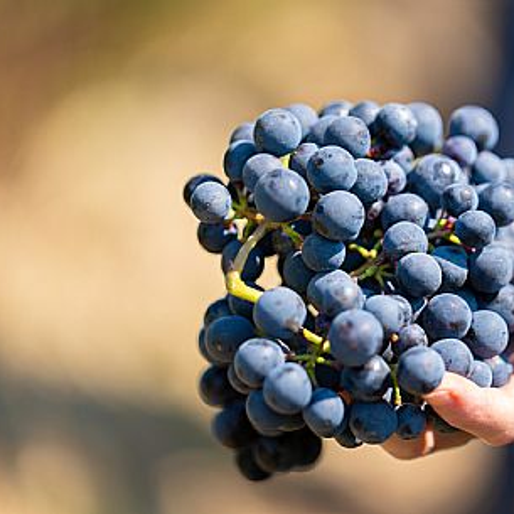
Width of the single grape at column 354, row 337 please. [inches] 0.6
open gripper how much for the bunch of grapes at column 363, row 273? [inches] 3.8
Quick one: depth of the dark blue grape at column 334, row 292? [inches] 15.8
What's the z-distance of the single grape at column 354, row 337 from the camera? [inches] 15.5
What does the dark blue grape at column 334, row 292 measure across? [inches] 0.6
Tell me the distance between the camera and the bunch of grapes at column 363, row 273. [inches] 16.6
